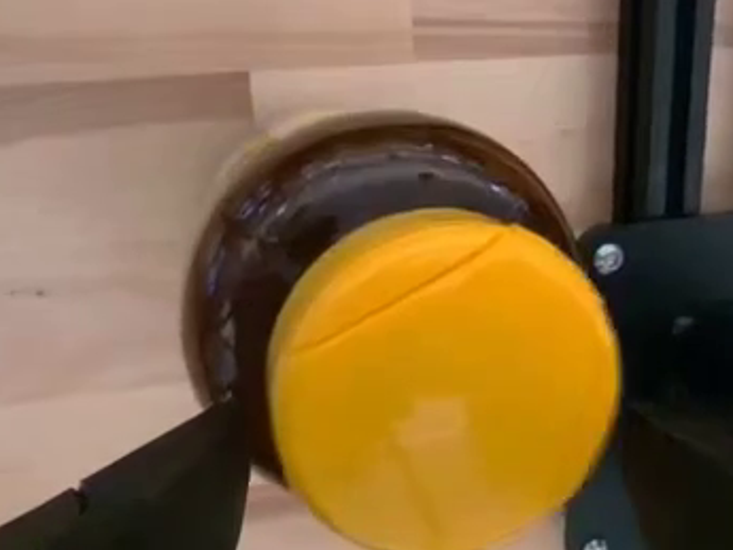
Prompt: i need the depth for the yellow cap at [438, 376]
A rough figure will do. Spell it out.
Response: nine centimetres

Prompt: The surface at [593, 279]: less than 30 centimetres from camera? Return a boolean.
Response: true

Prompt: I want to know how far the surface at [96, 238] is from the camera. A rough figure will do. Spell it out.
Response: twenty-one centimetres

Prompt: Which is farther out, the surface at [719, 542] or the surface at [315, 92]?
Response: the surface at [315, 92]

